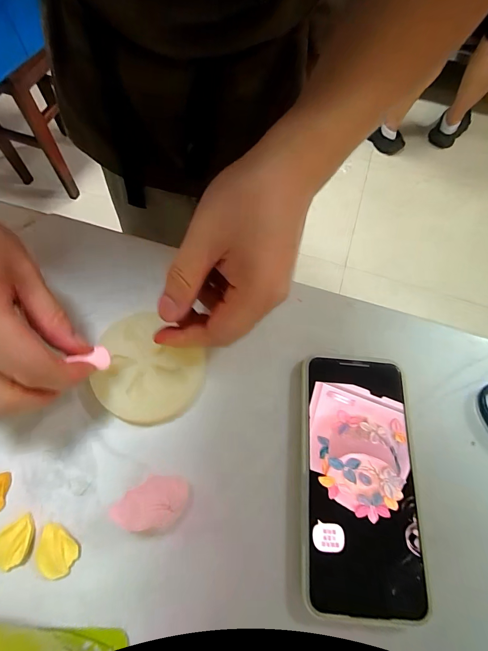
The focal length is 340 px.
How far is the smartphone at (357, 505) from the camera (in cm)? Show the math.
Edges: (365, 360), (365, 620)
Physical size across the view ≈ 17.7 cm
Apparent size = 620 − 360 = 260 px
Depth = focal length × physical size ÷ apparent size = 340 × 17.7 ÷ 260 = 23.1 cm
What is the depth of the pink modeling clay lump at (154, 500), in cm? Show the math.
Edges: (121, 527), (188, 483)
Physical size across the view ≈ 5.1 cm
Apparent size = √((188 − 121)² + (527 − 483)²) = 80 px
Depth = focal length × physical size ÷ apparent size = 340 × 5.1 ÷ 80 = 21.7 cm
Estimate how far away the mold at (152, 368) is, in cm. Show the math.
Edges: (89, 377), (205, 377)
Physical size across the view ≈ 8.7 cm
Apparent size = 205 − 89 = 116 px
Depth = focal length × physical size ÷ apparent size = 340 × 8.7 ÷ 116 = 25.5 cm
